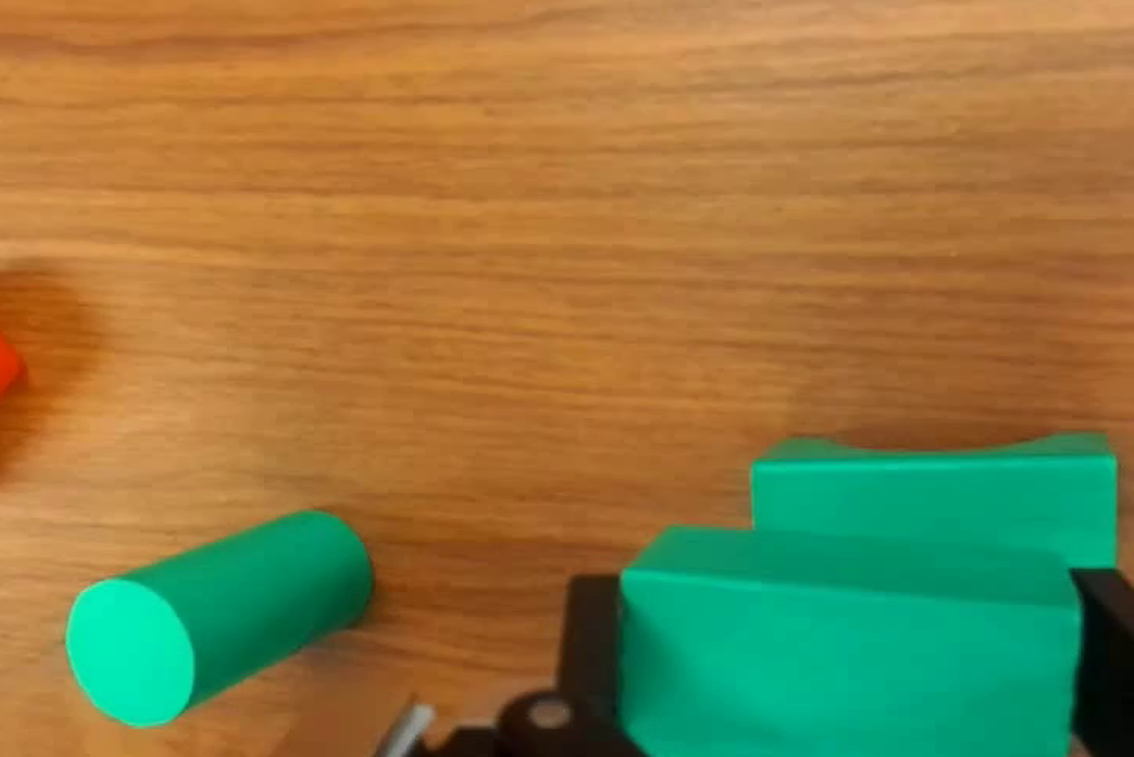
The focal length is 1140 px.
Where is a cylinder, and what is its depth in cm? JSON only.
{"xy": [188, 624], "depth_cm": 21.7}
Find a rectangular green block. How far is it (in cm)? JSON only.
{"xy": [844, 662], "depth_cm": 16.4}
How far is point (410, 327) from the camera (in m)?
0.269
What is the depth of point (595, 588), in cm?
15.6
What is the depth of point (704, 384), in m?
0.252
